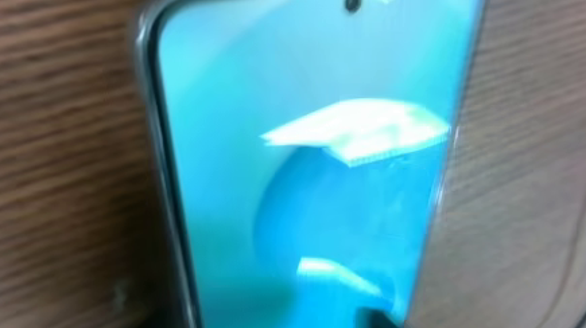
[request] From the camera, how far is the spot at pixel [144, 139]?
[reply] ~7.7 centimeters
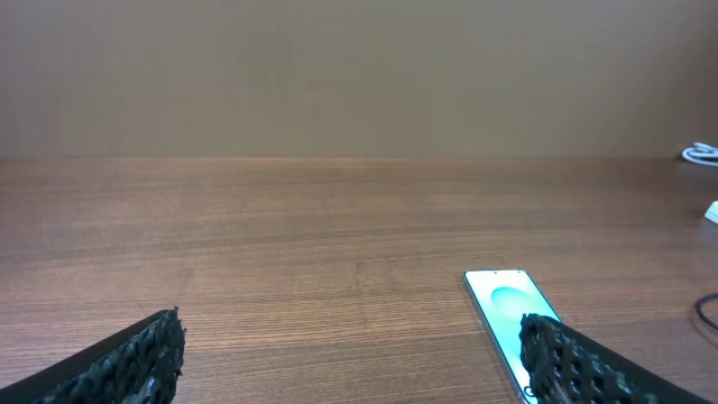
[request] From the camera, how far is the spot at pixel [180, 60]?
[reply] ~52.1 centimeters
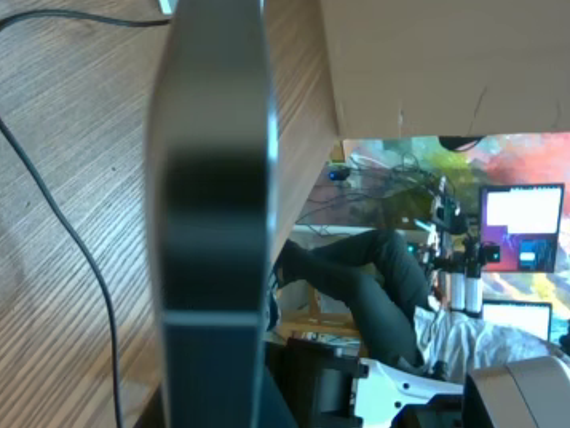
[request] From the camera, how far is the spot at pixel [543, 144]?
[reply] ~251.9 centimeters
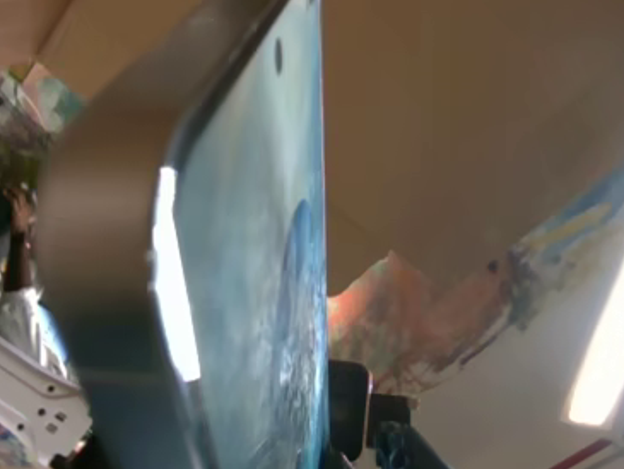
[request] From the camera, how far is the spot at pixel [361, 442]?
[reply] ~24.2 centimeters
